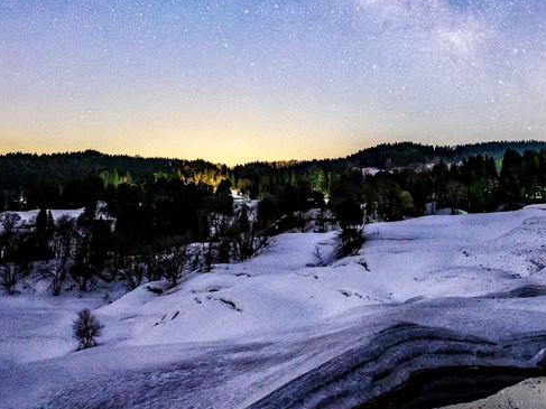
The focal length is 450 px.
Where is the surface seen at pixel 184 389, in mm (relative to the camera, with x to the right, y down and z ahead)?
(-2828, 6469, 17851)

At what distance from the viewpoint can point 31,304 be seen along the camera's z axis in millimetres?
73697

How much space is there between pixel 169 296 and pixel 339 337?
2894 centimetres

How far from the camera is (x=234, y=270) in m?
49.5

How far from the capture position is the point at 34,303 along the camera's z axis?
74.9m

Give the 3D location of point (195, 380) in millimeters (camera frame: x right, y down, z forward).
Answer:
(-2567, 6477, 18652)

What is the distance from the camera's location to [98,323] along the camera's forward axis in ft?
143

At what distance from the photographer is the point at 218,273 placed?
46379 millimetres

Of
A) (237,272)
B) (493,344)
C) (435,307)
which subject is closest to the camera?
(493,344)

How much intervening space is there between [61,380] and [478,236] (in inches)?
1890

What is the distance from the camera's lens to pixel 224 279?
139 ft

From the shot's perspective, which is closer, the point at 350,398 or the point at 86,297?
the point at 350,398

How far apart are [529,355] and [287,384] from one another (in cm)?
951

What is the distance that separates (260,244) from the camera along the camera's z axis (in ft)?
243

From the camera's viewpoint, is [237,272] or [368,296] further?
[237,272]

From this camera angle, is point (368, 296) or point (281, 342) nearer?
point (281, 342)

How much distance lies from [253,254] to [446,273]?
37.4 meters

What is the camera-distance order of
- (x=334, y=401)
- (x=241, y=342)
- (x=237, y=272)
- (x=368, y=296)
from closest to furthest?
(x=334, y=401) → (x=241, y=342) → (x=368, y=296) → (x=237, y=272)

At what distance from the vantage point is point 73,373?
21.4 metres

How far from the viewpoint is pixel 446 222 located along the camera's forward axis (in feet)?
226

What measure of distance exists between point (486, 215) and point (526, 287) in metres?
47.0

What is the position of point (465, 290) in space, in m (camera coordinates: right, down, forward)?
(12.97, 5.79, 28.64)

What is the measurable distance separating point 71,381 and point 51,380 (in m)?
1.19
